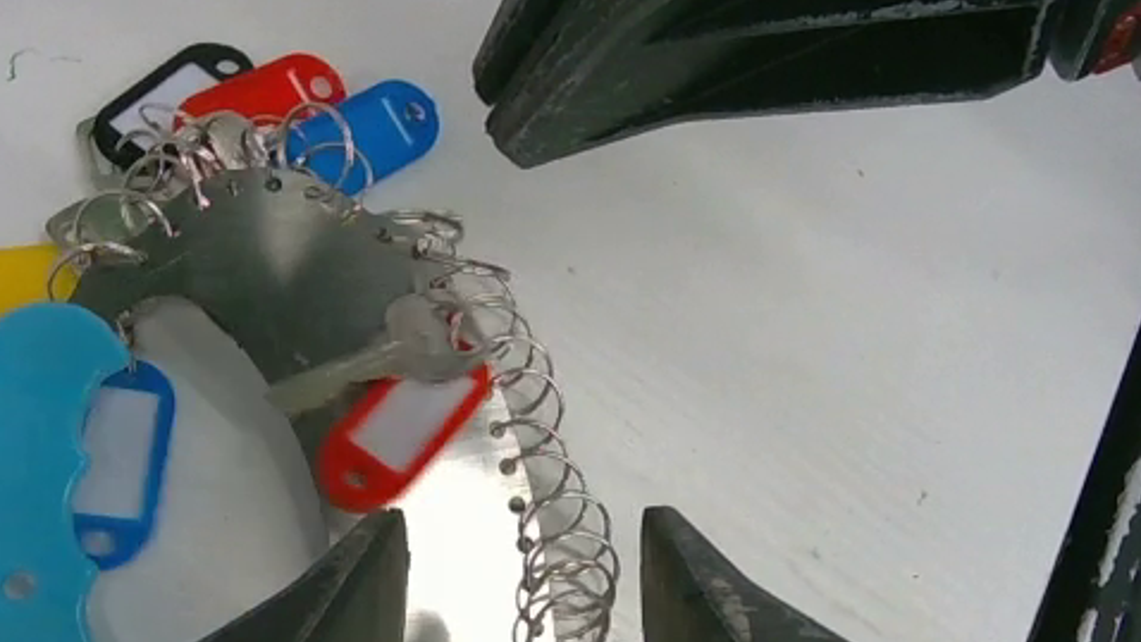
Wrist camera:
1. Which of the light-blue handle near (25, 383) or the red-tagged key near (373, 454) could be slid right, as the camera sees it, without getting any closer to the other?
The red-tagged key.
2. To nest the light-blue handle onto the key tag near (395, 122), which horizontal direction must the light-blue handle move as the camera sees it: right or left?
Right.
